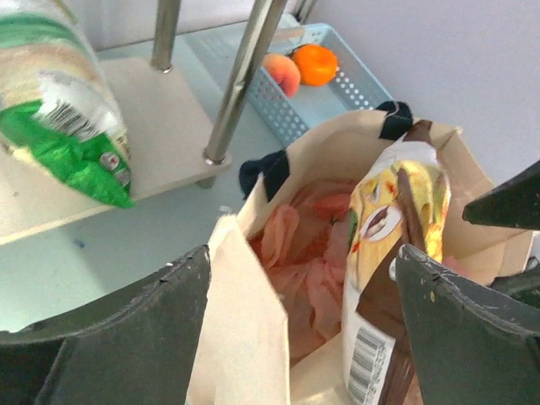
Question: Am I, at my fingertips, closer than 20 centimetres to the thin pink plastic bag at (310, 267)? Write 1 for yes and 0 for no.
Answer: 0

